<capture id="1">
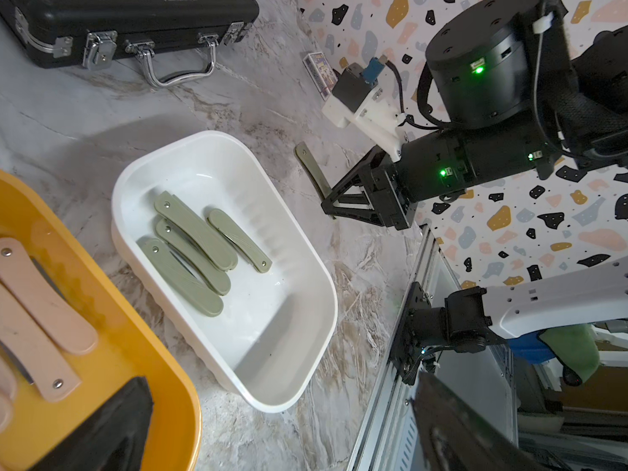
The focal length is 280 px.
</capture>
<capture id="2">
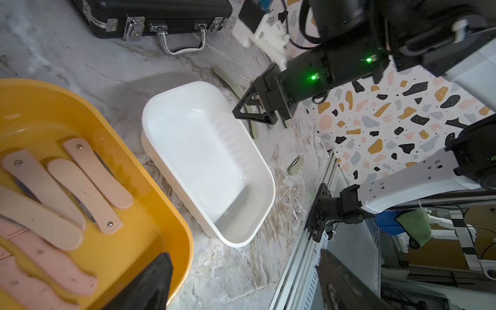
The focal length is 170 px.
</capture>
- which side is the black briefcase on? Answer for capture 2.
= left
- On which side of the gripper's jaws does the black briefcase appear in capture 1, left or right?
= left
